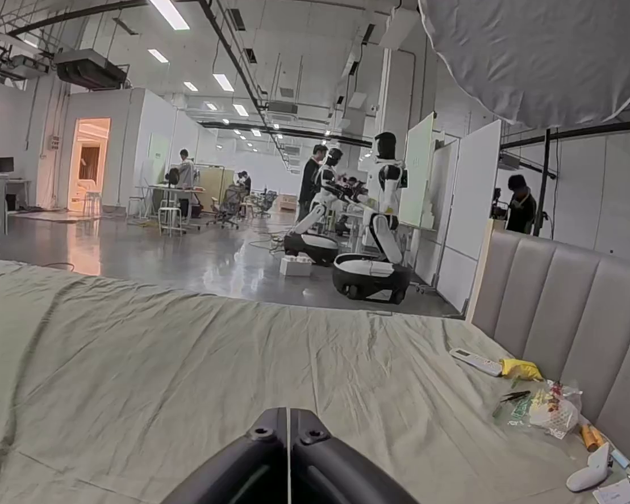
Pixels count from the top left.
1. Quick one: depth of the point at column 265, row 127?
Options: 702 cm | 359 cm
702 cm
2. Do you think the point at column 78, row 307 or the point at column 71, row 125 is closer to the camera?
Options: the point at column 78, row 307 | the point at column 71, row 125
the point at column 78, row 307
3. What is the depth value of the point at column 82, row 58?
Options: 237 cm | 457 cm | 123 cm
457 cm
